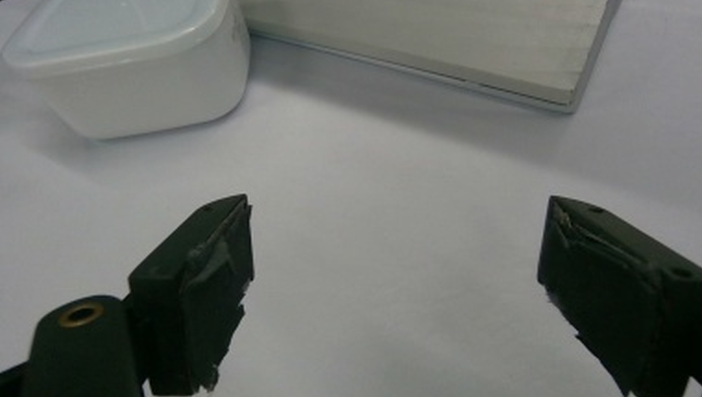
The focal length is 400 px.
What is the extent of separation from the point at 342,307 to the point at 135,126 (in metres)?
0.18

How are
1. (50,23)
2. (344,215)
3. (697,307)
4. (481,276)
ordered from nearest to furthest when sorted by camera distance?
(697,307)
(481,276)
(344,215)
(50,23)

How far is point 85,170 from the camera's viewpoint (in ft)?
0.83

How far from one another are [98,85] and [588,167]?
0.872 feet

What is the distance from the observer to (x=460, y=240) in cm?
18.7

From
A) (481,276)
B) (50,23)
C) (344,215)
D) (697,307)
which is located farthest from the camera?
(50,23)

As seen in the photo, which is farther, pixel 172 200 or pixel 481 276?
pixel 172 200

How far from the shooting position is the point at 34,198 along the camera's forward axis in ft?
0.80

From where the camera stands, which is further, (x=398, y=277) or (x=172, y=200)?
(x=172, y=200)

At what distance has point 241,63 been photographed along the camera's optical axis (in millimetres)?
256

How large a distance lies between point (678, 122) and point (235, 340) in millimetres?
249

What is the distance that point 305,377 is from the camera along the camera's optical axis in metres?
0.16

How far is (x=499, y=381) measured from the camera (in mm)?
151

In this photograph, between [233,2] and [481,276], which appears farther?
[233,2]

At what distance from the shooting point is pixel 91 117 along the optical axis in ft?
0.79

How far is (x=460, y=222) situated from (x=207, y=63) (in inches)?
6.47

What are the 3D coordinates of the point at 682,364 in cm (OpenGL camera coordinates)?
(5.4, -2.7, -6.4)

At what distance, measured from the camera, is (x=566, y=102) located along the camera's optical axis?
218 mm

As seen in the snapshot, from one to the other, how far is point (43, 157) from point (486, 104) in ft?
0.94

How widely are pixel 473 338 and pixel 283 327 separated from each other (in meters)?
0.08

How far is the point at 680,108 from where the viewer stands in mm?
213

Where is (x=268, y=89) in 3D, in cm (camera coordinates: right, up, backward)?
(-5.6, 7.5, -27.6)

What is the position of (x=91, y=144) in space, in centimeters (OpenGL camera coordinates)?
(-17.0, 3.5, -26.7)
